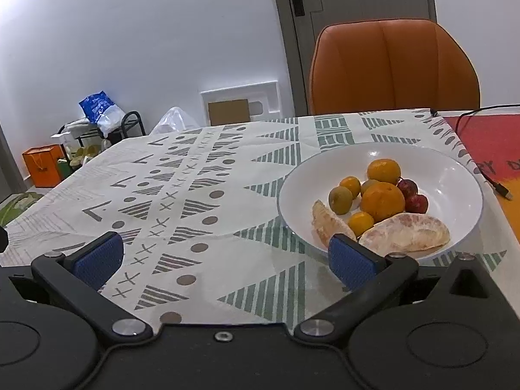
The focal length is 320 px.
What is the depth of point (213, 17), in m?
1.695
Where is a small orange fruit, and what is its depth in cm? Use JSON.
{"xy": [382, 201], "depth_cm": 26.8}
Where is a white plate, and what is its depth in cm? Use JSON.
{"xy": [451, 189], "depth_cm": 26.8}
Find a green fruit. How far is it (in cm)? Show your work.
Position in the image: (339, 195)
Endpoints: (337, 186), (344, 214)
Apparent span = sqrt((344 - 337)^2 + (214 - 186)^2) = 29 px
True span: about 2.9 cm
Distance = focal length * true span / apparent span = 320 * 2.9 / 29 = 32.0 cm
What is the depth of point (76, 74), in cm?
208.2
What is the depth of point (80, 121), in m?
2.068
